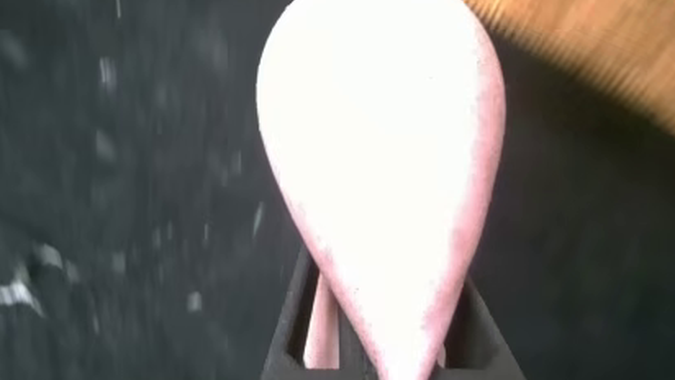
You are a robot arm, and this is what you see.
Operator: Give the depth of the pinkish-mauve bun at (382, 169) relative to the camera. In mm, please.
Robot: 90
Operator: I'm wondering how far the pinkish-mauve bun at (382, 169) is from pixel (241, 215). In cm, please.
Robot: 12.6
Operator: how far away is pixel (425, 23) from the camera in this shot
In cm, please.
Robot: 9.5
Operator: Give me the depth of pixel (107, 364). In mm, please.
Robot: 201
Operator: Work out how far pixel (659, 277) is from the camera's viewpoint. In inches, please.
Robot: 7.5
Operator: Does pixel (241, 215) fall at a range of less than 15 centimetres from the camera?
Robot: no
